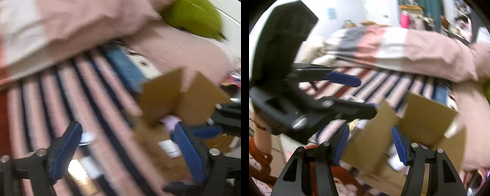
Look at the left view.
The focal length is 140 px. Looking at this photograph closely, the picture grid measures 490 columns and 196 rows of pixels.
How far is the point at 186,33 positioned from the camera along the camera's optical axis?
581mm

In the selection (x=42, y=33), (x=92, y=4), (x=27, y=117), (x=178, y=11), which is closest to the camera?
(x=27, y=117)

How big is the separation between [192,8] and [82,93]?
594mm

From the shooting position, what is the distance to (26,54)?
1.201 feet

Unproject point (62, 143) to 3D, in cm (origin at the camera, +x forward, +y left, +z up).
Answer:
(9.0, 4.0, -3.2)

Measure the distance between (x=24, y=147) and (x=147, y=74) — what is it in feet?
1.50

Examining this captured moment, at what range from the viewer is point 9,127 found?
311 mm

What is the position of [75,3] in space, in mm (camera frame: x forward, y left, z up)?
(417, 172, 337)

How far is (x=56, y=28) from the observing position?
0.40 metres

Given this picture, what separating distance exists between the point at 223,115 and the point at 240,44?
637mm

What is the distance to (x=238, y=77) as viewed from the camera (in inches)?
19.99

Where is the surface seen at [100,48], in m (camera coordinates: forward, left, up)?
(0.578, 0.087, 0.209)

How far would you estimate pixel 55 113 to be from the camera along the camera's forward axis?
368 mm

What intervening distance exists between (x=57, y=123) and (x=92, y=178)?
0.17 metres

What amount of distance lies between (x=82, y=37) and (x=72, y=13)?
3.88 inches

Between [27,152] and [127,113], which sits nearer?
[27,152]

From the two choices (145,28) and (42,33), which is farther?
(145,28)

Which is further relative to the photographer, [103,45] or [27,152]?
[103,45]

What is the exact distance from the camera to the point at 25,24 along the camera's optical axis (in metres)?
0.35

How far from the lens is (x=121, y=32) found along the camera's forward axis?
1.698ft

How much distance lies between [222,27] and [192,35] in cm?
17.6

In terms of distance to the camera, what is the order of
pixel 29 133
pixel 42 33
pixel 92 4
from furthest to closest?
pixel 92 4 → pixel 42 33 → pixel 29 133

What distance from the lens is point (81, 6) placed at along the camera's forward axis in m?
0.42
